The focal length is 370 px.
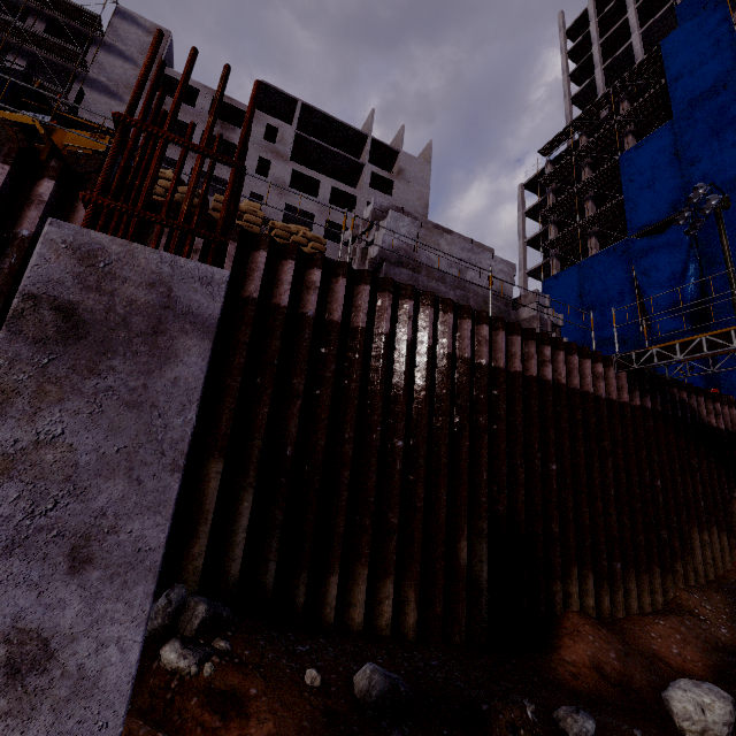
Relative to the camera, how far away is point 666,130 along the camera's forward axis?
27719 mm

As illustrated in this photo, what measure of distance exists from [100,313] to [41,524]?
68 centimetres

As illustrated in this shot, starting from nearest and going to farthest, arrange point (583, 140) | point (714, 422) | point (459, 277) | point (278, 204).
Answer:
1. point (459, 277)
2. point (714, 422)
3. point (278, 204)
4. point (583, 140)

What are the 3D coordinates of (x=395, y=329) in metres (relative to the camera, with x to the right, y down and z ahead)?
(0.54, -0.77, 7.39)

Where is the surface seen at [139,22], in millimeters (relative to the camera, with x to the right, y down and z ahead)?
(-19734, -29874, 31812)

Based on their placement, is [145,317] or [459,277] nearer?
[145,317]

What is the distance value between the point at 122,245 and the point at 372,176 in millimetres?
44760

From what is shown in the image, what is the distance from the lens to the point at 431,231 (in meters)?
9.23

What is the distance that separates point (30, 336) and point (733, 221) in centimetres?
3322

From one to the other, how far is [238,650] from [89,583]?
3.60 metres

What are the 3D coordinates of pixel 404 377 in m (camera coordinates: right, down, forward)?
(0.69, 0.19, 7.05)

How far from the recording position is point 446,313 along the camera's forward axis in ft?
26.0

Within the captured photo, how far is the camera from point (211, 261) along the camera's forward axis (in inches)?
61.0

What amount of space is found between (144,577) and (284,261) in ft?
19.8

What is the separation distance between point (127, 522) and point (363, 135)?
47.4 metres

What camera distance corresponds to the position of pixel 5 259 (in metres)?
4.85

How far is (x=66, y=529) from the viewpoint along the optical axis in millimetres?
1112

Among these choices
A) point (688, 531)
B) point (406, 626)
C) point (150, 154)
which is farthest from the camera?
point (688, 531)

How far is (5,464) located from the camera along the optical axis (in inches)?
42.8

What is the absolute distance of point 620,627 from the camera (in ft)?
25.4

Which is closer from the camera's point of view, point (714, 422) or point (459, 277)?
point (459, 277)

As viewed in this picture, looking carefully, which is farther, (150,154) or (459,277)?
(459,277)

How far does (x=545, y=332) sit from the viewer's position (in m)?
9.20
